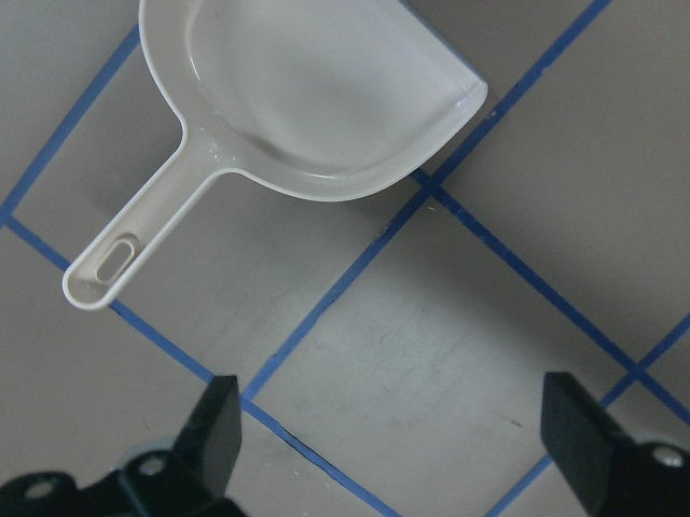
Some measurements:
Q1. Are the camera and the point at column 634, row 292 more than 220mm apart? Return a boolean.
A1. True

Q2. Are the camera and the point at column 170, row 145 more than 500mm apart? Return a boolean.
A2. False

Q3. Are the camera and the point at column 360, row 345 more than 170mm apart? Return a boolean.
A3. True

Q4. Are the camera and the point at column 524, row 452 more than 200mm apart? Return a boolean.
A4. True

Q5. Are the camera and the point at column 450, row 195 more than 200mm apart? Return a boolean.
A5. True

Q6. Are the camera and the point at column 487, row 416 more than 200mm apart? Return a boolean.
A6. True

